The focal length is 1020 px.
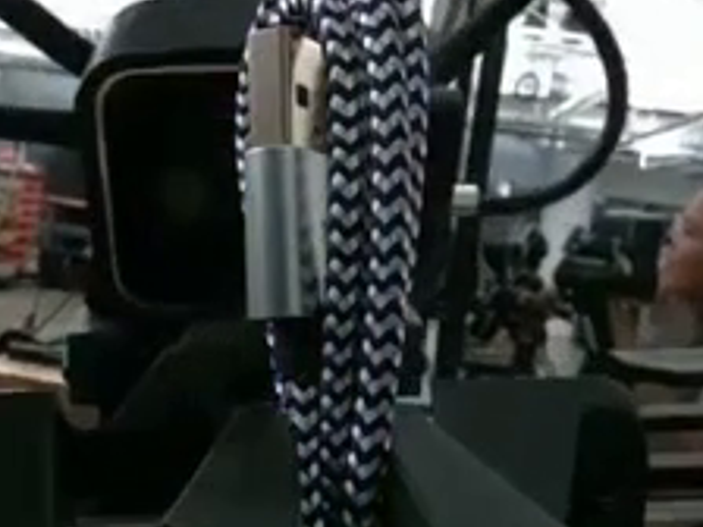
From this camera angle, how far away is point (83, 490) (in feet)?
0.47

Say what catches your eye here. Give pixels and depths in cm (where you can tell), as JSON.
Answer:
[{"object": "silver plug", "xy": [287, 186], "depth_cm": 9.3}, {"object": "grey cable", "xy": [343, 92]}]

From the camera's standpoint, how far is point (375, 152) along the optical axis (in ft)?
0.30

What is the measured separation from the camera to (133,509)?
144 mm

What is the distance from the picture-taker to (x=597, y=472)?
0.15 metres

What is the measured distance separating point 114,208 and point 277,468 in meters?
0.08

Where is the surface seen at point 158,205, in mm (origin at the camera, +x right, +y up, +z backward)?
(-31, 9, -162)

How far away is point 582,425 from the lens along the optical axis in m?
0.16

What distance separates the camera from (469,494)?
0.08 meters

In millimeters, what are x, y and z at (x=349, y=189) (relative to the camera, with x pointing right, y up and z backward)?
(0, 7, -92)

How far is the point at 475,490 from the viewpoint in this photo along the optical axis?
85 mm

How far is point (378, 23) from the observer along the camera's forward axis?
0.309 ft
